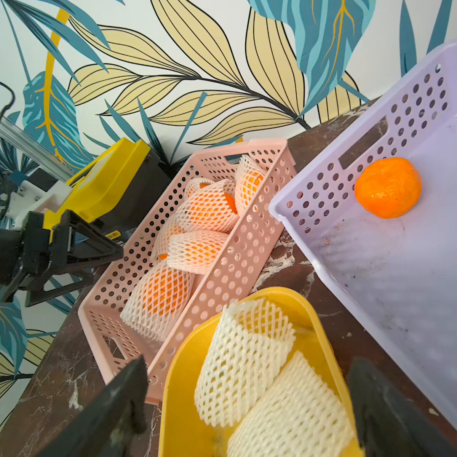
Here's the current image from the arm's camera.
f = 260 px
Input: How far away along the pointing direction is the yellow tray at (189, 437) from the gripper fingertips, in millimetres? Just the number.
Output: 71
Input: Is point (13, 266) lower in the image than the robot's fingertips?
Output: no
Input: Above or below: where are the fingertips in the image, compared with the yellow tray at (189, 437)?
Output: above
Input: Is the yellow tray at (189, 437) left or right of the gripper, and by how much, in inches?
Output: left 2.1
